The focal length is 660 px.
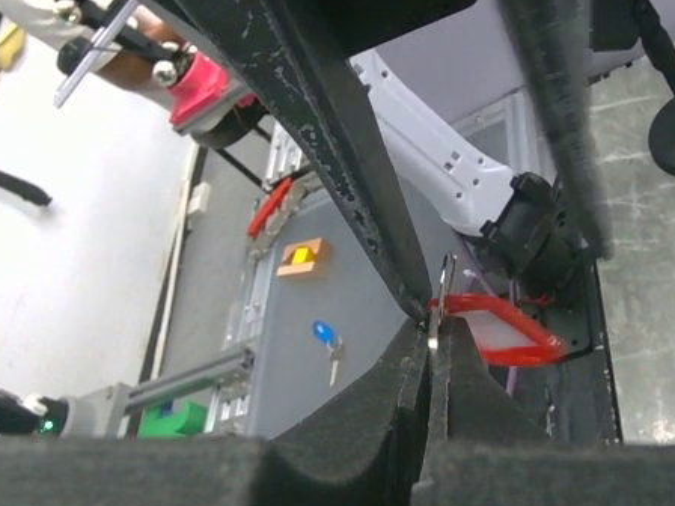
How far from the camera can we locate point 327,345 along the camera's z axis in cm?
84.8

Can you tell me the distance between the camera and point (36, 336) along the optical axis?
2.541m

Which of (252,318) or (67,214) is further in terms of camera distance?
(67,214)

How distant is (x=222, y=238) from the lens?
289.5 centimetres

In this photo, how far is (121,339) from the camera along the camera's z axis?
2758mm

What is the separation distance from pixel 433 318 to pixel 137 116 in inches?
130.19

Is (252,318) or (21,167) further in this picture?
(21,167)

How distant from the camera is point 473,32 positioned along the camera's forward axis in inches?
30.85

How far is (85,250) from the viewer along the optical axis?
9.181 ft

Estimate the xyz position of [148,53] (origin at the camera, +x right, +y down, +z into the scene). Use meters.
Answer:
(-0.385, -0.417, 1.453)

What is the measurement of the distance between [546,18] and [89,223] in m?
2.935

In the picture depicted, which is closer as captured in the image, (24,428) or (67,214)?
(24,428)

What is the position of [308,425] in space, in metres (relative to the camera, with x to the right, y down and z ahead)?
(-0.003, 0.022, 0.087)

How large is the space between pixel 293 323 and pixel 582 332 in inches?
17.43

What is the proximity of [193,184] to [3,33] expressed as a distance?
37.52 inches

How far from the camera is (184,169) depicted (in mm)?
3341

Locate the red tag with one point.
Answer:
(497, 329)

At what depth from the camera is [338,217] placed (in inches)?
38.40
